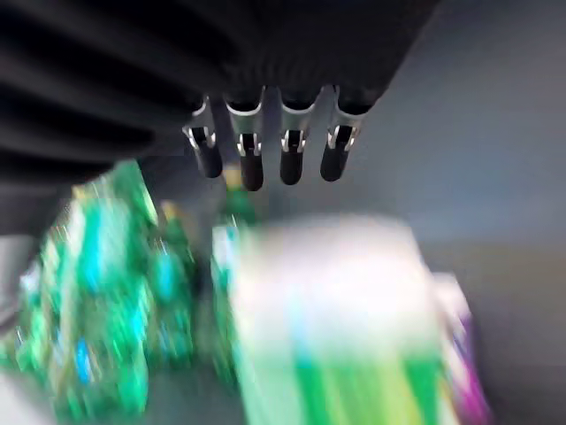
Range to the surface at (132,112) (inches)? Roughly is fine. About 3 inches.
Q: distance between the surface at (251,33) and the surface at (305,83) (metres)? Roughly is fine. 0.02 metres
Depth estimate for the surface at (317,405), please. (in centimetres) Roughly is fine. Its depth is about 11 centimetres.
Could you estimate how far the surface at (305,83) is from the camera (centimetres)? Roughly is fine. 7 centimetres from the camera.
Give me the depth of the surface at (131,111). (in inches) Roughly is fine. Roughly 3 inches.
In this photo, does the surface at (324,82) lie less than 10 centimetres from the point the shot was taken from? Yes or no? yes
